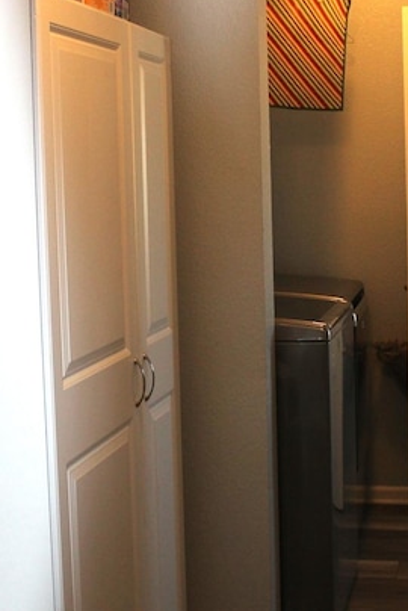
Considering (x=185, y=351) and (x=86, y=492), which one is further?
(x=185, y=351)

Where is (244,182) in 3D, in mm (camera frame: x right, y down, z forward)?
(112, -346, 3243)

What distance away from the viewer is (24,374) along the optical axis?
2.32m

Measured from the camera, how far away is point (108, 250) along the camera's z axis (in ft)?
8.69

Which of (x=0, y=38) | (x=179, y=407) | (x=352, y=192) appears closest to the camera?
(x=0, y=38)

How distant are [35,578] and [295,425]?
4.13 feet

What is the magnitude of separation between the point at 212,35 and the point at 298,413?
3.70ft

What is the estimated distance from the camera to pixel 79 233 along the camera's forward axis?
2.47 meters

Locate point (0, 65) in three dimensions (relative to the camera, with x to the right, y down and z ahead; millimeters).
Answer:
(-398, -469, 2246)

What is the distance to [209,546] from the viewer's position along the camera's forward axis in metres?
3.38

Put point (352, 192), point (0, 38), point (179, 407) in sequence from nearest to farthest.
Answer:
point (0, 38), point (179, 407), point (352, 192)

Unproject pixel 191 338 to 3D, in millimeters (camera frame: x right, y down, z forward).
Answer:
(-37, 92, 3353)

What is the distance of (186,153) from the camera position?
3.28 meters

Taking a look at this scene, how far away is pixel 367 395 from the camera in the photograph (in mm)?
4904

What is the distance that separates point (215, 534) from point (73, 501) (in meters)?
1.02

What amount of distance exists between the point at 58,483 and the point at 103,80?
0.90 m

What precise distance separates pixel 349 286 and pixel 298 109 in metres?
0.74

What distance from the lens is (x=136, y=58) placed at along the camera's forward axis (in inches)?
112

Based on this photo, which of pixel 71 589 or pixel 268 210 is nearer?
pixel 71 589

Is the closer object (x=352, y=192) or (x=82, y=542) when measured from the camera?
(x=82, y=542)

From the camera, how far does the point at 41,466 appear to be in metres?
2.33

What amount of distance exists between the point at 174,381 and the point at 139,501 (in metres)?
0.42

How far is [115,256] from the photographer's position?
8.86 feet
